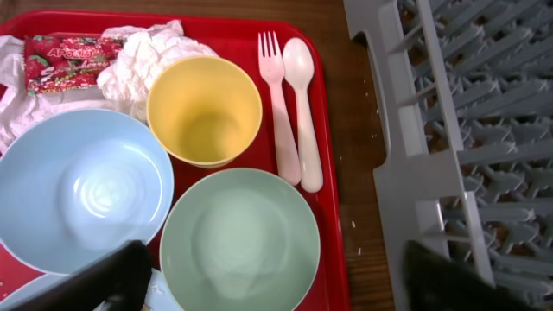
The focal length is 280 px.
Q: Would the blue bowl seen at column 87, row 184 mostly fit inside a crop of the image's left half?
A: Yes
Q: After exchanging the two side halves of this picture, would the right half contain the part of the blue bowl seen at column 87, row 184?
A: Yes
